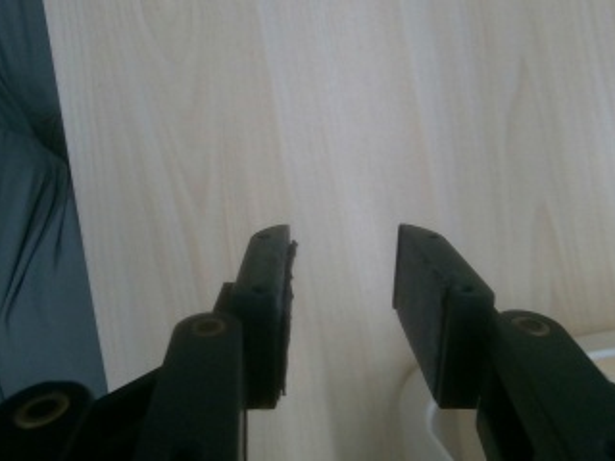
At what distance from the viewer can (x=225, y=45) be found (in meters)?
0.226

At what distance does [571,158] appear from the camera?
24.9 centimetres

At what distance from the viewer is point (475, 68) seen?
0.243 metres

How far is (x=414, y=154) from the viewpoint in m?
0.236

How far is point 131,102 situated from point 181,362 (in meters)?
0.195

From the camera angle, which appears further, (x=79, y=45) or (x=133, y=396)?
(x=79, y=45)

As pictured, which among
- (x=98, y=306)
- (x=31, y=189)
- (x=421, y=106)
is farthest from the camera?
(x=31, y=189)

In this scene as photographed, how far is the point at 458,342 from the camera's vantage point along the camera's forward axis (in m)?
0.074

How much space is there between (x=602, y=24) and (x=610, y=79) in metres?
0.035

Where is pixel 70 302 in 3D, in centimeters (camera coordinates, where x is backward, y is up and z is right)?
(-27.0, -4.7, -15.5)

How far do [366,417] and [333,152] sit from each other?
0.147m

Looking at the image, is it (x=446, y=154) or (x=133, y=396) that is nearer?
(x=133, y=396)

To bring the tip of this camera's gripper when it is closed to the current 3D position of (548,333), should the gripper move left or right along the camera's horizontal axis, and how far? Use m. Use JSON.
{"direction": "right", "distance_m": 0.031}

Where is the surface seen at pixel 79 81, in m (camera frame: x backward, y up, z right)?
(-0.216, 0.078, -0.119)

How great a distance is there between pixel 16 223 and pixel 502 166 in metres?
0.310

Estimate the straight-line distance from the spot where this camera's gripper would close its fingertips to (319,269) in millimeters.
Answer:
116

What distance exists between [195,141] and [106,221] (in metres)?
0.062

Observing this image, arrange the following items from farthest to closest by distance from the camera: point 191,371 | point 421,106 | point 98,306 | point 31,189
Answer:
point 31,189 > point 421,106 > point 98,306 > point 191,371

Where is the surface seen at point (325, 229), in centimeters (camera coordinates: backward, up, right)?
(-22.9, 0.1, 1.0)

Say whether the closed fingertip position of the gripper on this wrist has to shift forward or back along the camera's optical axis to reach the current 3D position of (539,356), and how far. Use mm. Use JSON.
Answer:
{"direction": "back", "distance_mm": 51}

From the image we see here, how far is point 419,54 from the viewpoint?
239 mm

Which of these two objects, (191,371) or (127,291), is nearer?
(191,371)

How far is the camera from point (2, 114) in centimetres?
27.9

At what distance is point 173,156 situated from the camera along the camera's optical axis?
0.221 m

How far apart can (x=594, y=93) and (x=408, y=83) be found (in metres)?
0.118

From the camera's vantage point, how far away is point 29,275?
0.272m

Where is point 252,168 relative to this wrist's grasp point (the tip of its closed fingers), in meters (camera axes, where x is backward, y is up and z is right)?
(-0.113, 0.040, -0.038)
